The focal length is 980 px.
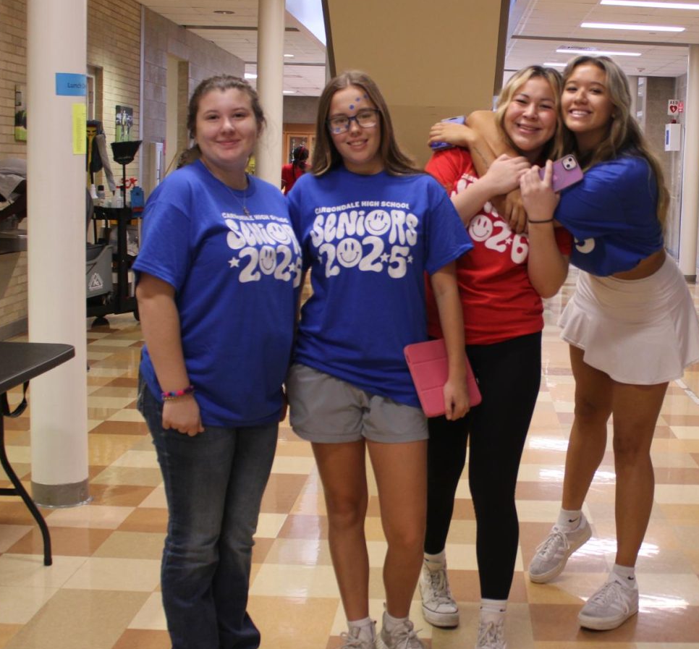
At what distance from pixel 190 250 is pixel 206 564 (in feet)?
2.46

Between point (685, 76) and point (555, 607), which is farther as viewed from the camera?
point (685, 76)

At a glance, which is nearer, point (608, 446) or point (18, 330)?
point (608, 446)

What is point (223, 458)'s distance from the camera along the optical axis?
7.50 feet

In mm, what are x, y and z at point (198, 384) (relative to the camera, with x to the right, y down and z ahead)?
(-345, 137, 2233)

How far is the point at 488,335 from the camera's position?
8.09 feet

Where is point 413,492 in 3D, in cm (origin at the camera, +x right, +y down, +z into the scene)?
(16, 41, 241)

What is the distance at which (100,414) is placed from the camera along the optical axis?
5417 mm

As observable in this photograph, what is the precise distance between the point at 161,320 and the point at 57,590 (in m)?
1.38

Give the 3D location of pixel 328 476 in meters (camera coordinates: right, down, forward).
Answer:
(-0.05, 0.38, 2.43)

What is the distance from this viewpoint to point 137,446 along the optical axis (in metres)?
4.79

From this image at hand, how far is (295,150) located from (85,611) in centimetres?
803

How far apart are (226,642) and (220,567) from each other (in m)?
0.23

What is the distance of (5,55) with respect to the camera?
25.7ft

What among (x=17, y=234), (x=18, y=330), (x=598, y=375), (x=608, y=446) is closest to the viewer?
(x=598, y=375)

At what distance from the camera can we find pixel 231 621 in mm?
2490

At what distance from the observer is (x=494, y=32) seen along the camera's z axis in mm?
9961

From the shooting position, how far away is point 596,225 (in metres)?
2.46

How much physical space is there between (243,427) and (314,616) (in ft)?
2.95

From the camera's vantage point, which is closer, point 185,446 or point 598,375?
point 185,446

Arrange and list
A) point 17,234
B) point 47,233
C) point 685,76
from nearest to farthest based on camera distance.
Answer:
point 47,233 < point 17,234 < point 685,76

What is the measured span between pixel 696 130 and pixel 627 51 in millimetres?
2310

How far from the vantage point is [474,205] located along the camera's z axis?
243 centimetres
